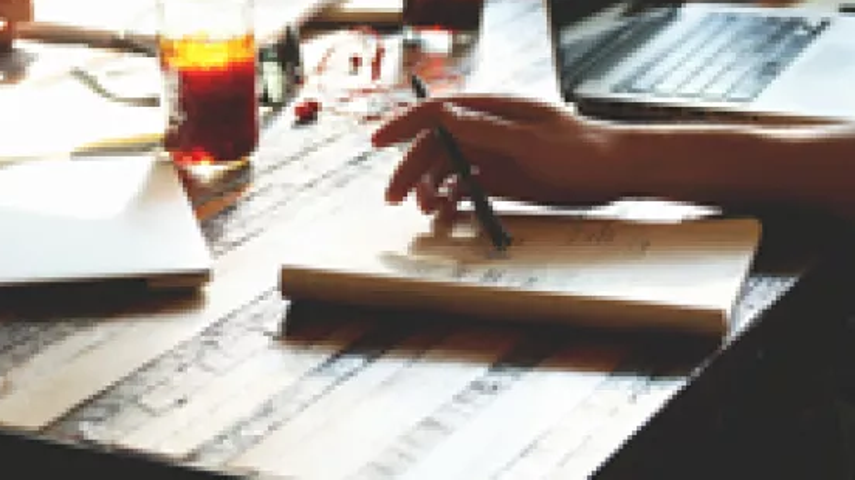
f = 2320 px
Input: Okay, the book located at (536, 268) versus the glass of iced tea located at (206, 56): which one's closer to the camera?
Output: The book, by the look of it.
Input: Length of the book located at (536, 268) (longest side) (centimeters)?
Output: I make the book located at (536, 268) about 24.7 cm.
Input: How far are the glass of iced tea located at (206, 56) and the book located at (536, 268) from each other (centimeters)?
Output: About 29.7 cm, straight-line.
